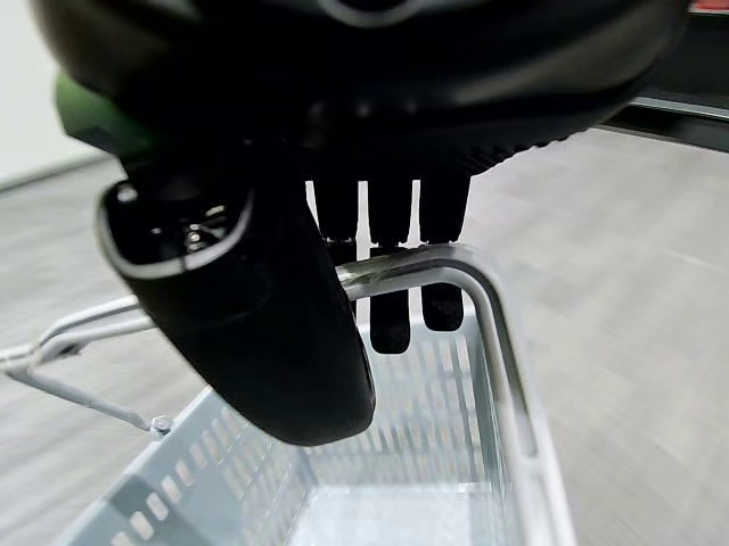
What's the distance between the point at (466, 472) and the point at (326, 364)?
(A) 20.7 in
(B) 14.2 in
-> (B)
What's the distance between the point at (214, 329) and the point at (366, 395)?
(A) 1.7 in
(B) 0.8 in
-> (A)
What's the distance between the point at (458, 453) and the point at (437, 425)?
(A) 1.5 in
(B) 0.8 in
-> (A)
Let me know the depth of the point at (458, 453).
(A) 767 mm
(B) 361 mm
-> (B)
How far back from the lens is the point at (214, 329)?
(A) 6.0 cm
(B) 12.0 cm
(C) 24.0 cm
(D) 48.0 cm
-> (A)
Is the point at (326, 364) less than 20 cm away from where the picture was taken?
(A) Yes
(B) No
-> (A)
